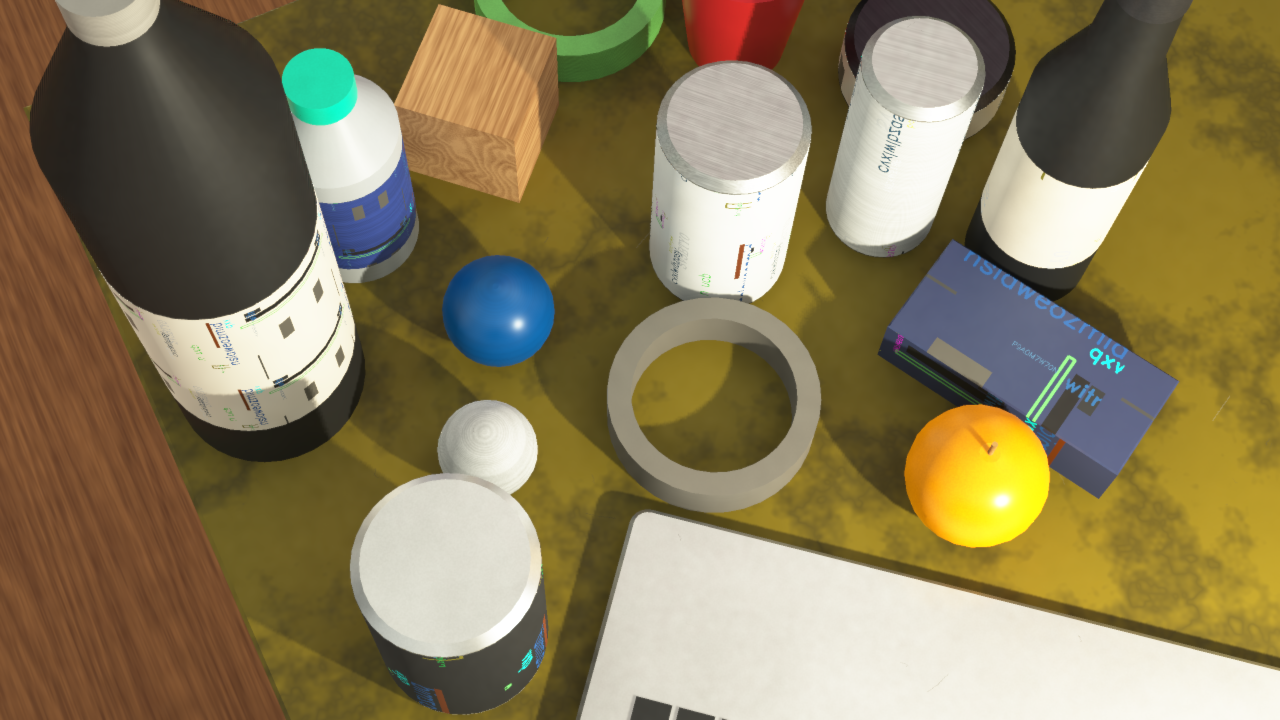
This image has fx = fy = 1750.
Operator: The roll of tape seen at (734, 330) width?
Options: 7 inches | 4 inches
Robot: 4 inches
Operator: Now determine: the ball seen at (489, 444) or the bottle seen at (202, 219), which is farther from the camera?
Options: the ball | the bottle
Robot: the ball
